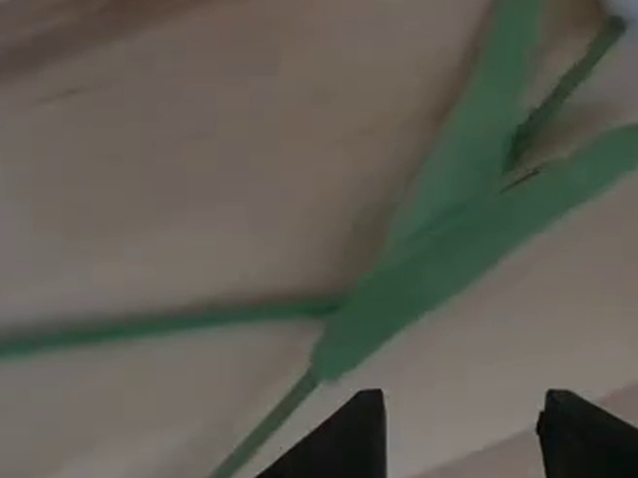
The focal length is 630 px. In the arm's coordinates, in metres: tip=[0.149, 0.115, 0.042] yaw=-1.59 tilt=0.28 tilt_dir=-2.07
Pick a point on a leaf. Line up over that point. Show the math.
Leaf: at (407, 290)
Where the gripper would land: (397, 279)
Offset right in the picture ~ 0.003 m
Offset up in the picture ~ -0.004 m
Picture right, in the arm's axes = (cos(yaw), sin(yaw)) = (cos(-1.59), sin(-1.59)) = (-0.019, -1.000)
Picture up, in the arm's axes = (-sin(yaw), cos(yaw)) = (1.000, -0.019)
Move = offset right * picture right + offset up * picture up = 0.003 * (-0.019, -1.000) + (-0.004) * (1.000, -0.019) = (-0.004, -0.003) m
New position = tip + move = (0.149, 0.115) + (-0.004, -0.003) = (0.145, 0.112) m
Distance to move = sqrt((-0.004)**2 + (-0.003)**2) = 0.005 m
Already lined up (within 0.02 m)? 0.005 < 0.02, so yes
